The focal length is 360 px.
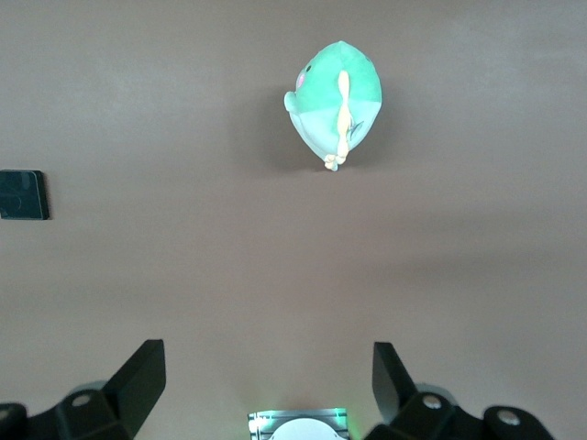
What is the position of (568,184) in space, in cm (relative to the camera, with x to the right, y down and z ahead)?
(45.9, -6.2, 59.2)

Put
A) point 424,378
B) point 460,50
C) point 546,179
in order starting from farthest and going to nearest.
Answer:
point 424,378 > point 546,179 > point 460,50

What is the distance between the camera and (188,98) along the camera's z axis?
56.7cm

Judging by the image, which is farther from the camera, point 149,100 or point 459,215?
point 459,215

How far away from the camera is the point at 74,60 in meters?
0.555

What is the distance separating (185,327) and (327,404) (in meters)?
0.318

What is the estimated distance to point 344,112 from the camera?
394 mm

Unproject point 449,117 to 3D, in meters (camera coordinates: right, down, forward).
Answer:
(0.249, -0.167, 0.570)

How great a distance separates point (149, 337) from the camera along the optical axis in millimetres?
668

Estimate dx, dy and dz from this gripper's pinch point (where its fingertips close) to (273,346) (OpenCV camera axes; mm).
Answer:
(-31, 176, 506)

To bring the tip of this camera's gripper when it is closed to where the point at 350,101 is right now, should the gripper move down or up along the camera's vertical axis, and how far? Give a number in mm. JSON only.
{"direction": "up", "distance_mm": 193}

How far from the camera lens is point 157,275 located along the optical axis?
638mm

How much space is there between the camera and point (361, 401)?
69.7 cm

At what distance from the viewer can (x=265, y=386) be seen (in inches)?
27.20

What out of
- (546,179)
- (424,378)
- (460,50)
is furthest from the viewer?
(424,378)

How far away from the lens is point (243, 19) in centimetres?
53.9

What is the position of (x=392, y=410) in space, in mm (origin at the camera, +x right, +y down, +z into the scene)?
(33, 65, 120)

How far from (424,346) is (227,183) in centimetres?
47.2

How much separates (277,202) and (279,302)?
0.187 m

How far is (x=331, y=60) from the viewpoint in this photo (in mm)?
395

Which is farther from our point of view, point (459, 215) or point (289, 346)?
point (289, 346)

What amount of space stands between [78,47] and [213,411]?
2.277ft

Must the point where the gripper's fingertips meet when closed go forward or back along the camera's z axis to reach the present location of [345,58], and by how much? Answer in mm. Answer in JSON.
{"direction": "forward", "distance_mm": 229}

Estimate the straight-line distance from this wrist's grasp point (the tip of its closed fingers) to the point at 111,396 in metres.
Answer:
0.070

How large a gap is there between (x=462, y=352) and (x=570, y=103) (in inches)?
18.42

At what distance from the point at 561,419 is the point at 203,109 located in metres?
0.900
